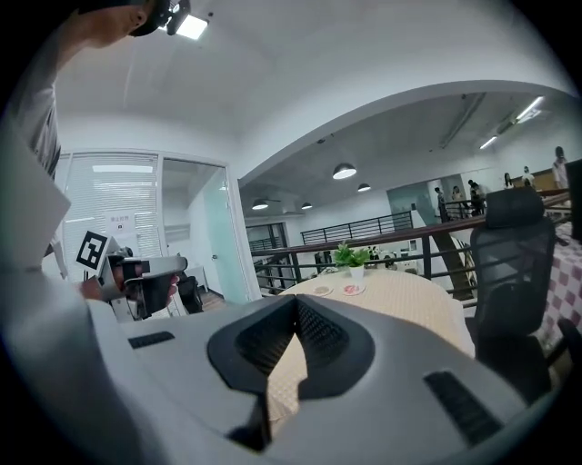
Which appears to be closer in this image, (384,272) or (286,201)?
(384,272)

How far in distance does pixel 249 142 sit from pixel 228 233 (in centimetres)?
139.9

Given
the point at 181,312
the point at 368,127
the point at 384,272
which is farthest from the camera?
the point at 368,127

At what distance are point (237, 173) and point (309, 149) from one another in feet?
8.581

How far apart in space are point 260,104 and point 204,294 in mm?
4351

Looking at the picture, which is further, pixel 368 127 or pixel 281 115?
pixel 368 127

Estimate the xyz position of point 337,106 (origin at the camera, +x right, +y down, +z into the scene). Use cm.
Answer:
(40.0, -116.4, 100.6)

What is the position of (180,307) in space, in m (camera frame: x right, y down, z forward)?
(-1.173, 0.797, 1.041)

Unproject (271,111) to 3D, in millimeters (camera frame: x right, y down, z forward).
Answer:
(-323, -1593, 1489)

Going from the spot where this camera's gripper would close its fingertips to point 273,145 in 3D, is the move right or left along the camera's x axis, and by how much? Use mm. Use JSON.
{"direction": "left", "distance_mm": 265}

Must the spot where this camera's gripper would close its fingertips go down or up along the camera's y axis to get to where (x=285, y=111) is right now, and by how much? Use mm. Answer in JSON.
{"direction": "up", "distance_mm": 1493}

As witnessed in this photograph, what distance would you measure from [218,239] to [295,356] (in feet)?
7.053

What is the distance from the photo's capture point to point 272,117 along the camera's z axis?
58.68 inches

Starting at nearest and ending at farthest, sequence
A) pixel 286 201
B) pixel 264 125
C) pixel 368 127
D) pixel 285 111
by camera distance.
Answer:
pixel 285 111 < pixel 264 125 < pixel 368 127 < pixel 286 201

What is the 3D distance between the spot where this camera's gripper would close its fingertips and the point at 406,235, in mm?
1214

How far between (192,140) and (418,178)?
22.316 feet

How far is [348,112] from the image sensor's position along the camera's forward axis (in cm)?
96.0

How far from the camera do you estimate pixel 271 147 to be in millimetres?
1530

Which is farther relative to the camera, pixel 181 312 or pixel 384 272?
pixel 181 312

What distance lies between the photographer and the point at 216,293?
2988mm

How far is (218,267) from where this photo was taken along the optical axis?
224.1cm

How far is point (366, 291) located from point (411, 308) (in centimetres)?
27.5

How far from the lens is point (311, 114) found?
3.856ft

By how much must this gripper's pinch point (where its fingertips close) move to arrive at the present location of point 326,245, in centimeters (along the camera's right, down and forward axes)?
(32.8, 11.2, 126.6)

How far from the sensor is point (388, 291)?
0.616m

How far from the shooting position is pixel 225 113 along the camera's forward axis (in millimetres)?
1835

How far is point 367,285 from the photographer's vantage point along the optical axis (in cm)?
75.0
